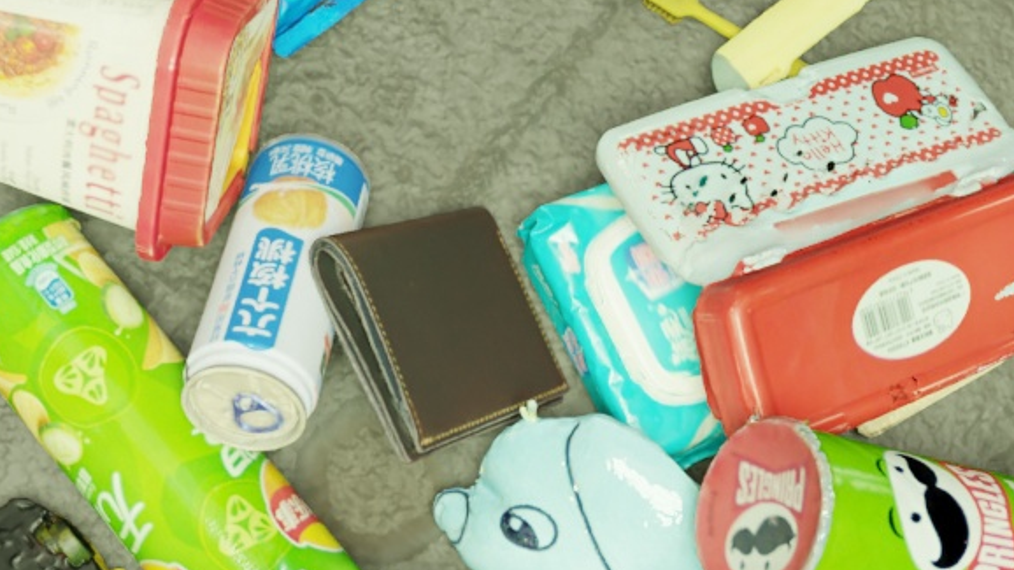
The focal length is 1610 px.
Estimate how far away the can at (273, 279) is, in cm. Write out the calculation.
Opposite edges: (315, 137), (234, 448)
Actual size ~ 13.1 cm
Size in pixels = sqrt((315 - 234)**2 + (448 - 137)**2) = 321 px
Depth = focal length * actual size / size in pixels = 1610 * 13.1 / 321 = 65.7 cm
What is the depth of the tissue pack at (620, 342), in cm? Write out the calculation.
Opposite edges: (567, 195), (705, 458)
Actual size ~ 13.0 cm
Size in pixels = sqrt((705 - 567)**2 + (458 - 195)**2) = 297 px
Depth = focal length * actual size / size in pixels = 1610 * 13.0 / 297 = 70.5 cm
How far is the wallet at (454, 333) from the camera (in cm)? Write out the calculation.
Opposite edges: (388, 224), (482, 431)
Actual size ~ 9.5 cm
Size in pixels = sqrt((482 - 388)**2 + (431 - 224)**2) = 227 px
Depth = focal length * actual size / size in pixels = 1610 * 9.5 / 227 = 67.4 cm
